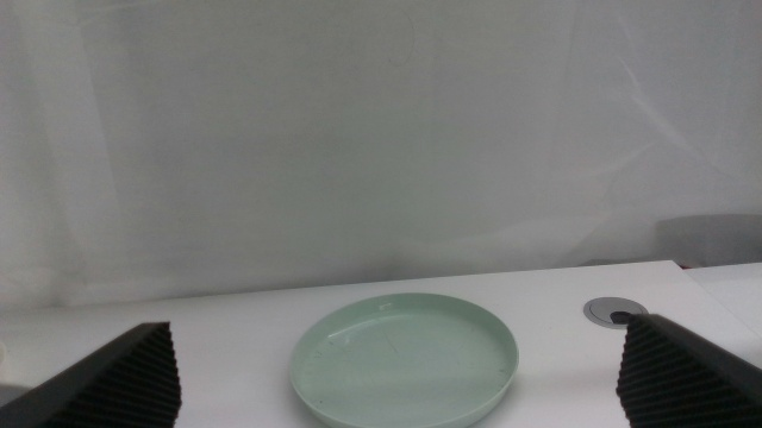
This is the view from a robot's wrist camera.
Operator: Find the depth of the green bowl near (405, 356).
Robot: about 45.9 cm
